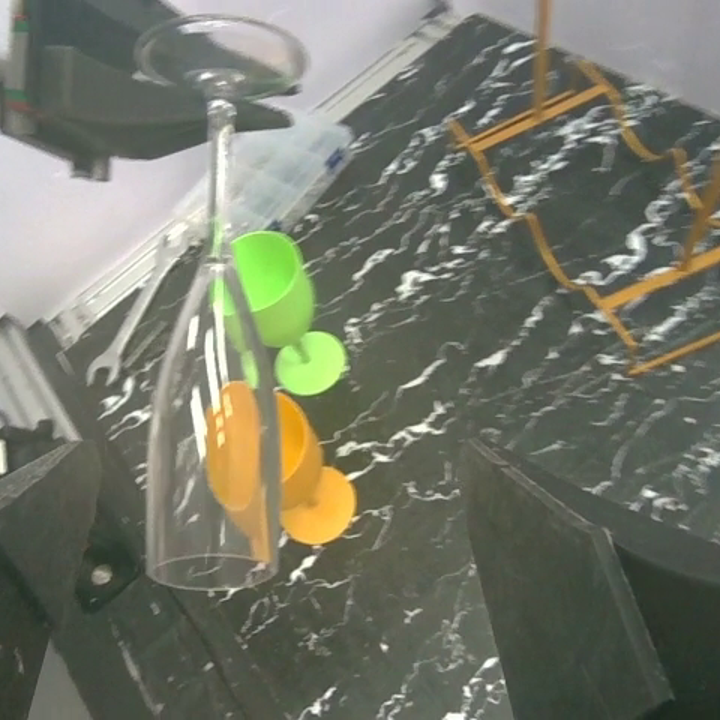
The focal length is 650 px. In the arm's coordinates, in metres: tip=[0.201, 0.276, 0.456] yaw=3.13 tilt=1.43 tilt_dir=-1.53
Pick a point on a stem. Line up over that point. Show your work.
Stem: pixel (221, 111)
Where the gripper would land: (455, 668)
Error right in the image ≈ -0.032 m
Error up in the image ≈ 0.165 m
Image right, in the arm's axes = (cos(yaw), sin(yaw)) = (cos(3.13), sin(3.13)) = (-1.000, 0.012)
Image up, in the arm's axes = (-sin(yaw), cos(yaw)) = (-0.012, -1.000)
Move = error right × image right + error up × image up = -0.032 × (-1.000, 0.012) + 0.165 × (-0.012, -1.000) = (0.030, -0.165) m
Goal = tip + move = (0.201, 0.276) + (0.030, -0.165) = (0.231, 0.111) m
Distance to move = √(0.030² + (-0.165)²) = 0.168 m
Lined up already (within 0.02 m)? 0.168 ≥ 0.02, so no
